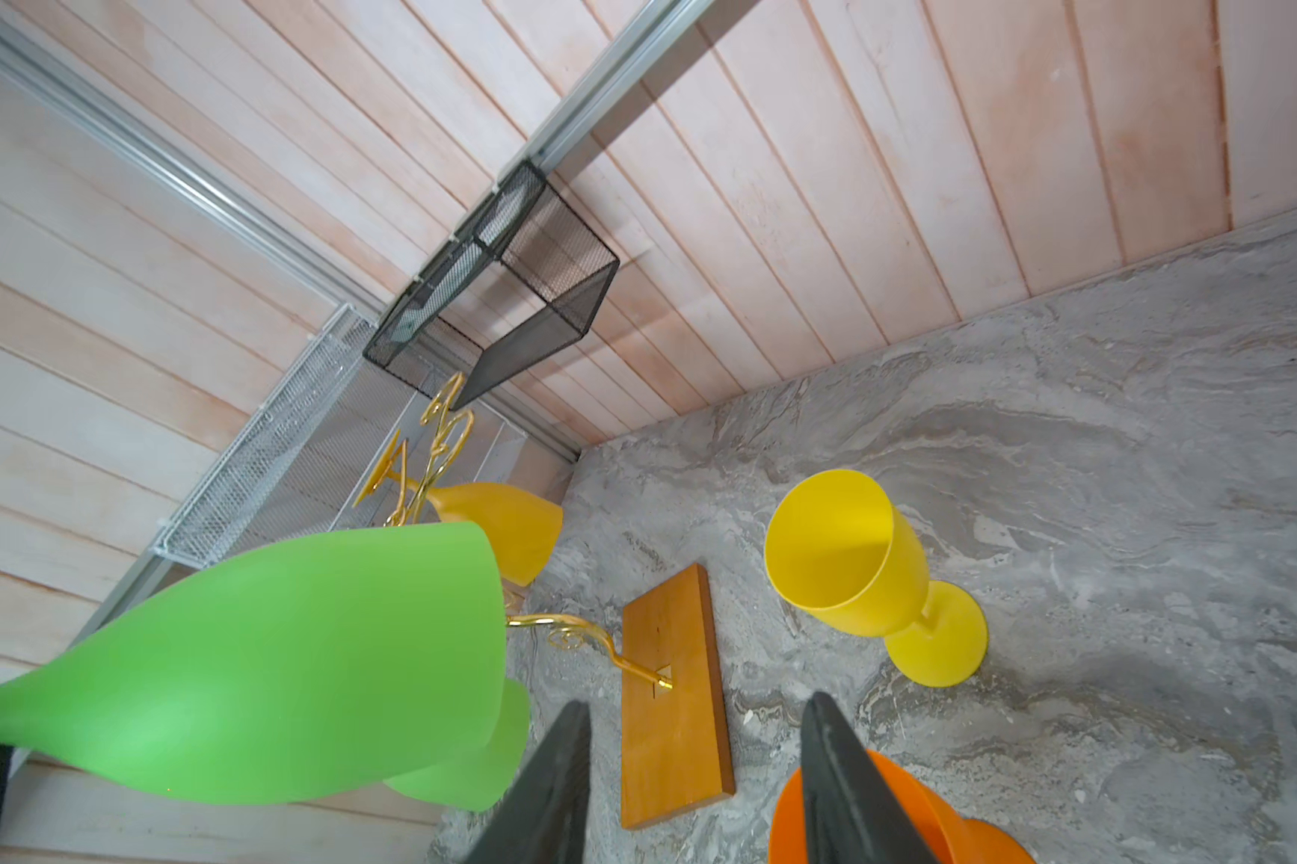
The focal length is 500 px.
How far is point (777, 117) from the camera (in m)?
0.45
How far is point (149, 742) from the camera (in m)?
0.13
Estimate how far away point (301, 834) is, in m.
0.66
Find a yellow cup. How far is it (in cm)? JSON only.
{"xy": [845, 555], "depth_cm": 34.9}
